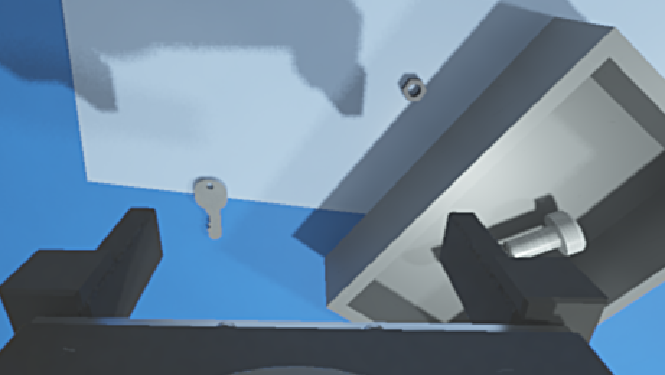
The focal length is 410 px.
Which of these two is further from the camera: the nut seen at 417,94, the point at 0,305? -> point at 0,305
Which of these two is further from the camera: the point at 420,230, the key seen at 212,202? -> key seen at 212,202
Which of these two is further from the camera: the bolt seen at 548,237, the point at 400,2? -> bolt seen at 548,237
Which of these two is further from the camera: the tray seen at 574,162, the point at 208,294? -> point at 208,294
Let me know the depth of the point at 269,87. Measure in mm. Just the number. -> 201
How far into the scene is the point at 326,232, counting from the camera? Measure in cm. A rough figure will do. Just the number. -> 24
